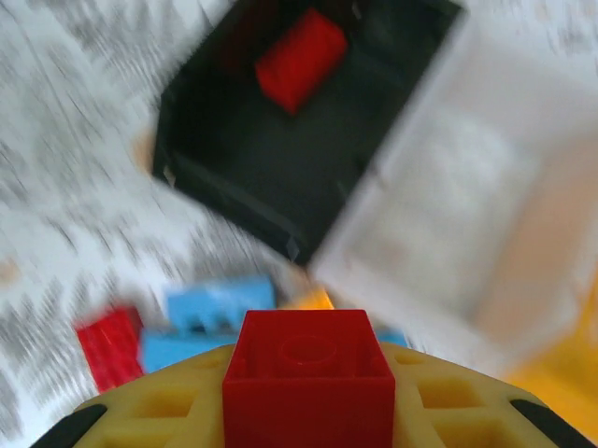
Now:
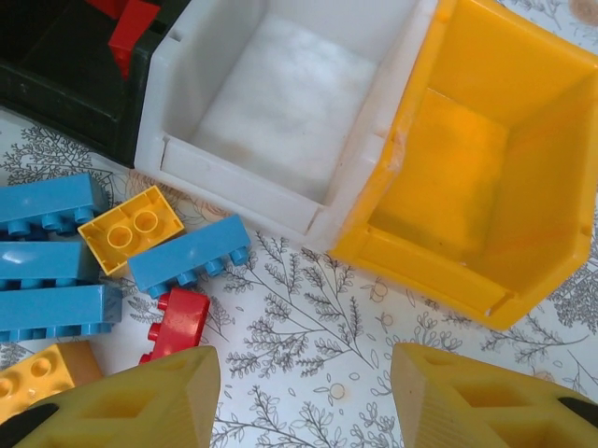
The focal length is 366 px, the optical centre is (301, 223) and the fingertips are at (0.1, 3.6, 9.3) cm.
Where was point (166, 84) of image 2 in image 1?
[358, 216]
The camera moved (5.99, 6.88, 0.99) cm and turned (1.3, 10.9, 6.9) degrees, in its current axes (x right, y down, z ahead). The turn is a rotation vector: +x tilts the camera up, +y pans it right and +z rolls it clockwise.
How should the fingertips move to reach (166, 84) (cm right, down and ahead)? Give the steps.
In image 1: (358, 216)
Lens distortion: small
Corrected for the turn = (358, 216) rotated by (-1.3, -10.9, -6.9) degrees = (287, 222)
Parallax in y = 222 − 84 = 138 px
Pixels from centre = 222 − 223 = -1 px
Depth = (focal length × move down − pixels from centre × move ahead) ÷ parallax = (366 × 6.88 − (-1) × 0.99) ÷ 138 = (2518.08 − (-0.99)) ÷ 138 = 2519.07 ÷ 138 = 18.3 cm
Right of the camera = (x − centre x) × depth ÷ focal length = (166 − 301) × 18.3 ÷ 366 = -6.8 cm
Down from the camera = (y − centre y) × depth ÷ focal length = (84 − 223) × 18.3 ÷ 366 = -7.0 cm
From the fingertips = (right, down, depth) − fingertips = (-6.8, -7.0, 18.3) − (0.1, 3.6, 9.3) = (-6.9, -10.6, 9.0) cm
Is that point where the fingertips would close? no
